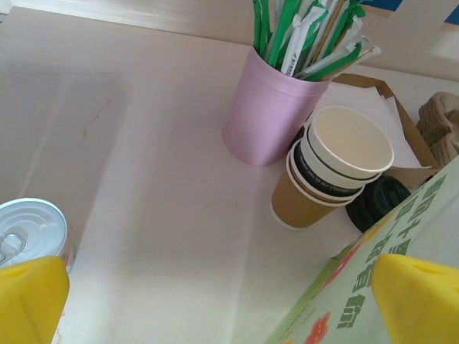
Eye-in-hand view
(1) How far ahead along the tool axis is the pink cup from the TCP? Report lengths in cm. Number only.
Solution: 28.9
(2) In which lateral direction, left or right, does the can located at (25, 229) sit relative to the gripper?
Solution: left
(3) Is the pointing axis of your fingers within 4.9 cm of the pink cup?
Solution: Nope
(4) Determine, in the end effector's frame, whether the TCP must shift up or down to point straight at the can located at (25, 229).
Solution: down
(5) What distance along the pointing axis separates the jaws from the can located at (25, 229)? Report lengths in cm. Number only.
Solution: 14.3
